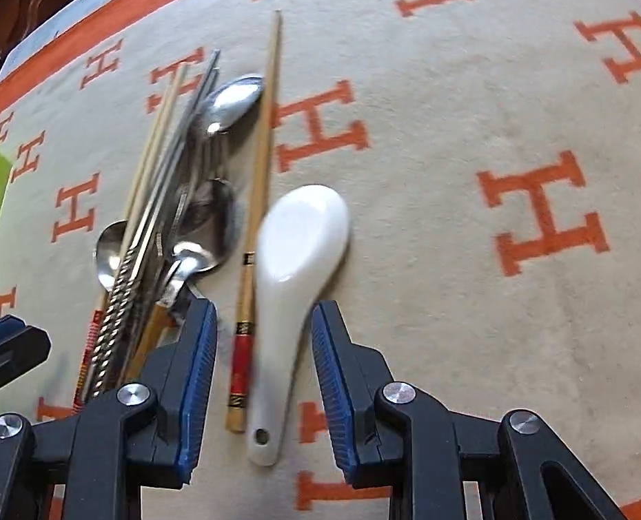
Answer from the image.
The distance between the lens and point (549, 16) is 171 mm.
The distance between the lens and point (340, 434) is 80 mm.
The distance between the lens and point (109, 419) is 69 mm.
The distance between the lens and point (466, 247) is 158 mm.
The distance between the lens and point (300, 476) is 151 mm.
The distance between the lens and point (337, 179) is 187 mm.
